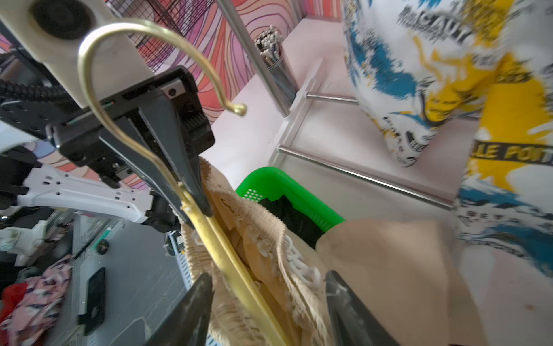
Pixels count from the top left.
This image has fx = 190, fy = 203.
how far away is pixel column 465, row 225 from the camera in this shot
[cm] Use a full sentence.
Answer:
Pixel column 465, row 225 is at a depth of 25.0 cm.
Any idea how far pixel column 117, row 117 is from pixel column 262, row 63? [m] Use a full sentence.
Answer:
The actual distance between pixel column 117, row 117 and pixel column 262, row 63 is close to 0.312 m.
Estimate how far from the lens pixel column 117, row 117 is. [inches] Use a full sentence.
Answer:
In camera coordinates, pixel column 117, row 117 has a depth of 5.2 in.
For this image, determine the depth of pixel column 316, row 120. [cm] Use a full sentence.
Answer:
From the viewpoint of this photo, pixel column 316, row 120 is 51.5 cm away.
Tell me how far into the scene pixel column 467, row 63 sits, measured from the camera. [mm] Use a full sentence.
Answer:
In camera coordinates, pixel column 467, row 63 has a depth of 189 mm.
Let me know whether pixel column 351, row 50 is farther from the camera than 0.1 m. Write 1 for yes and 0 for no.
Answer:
1
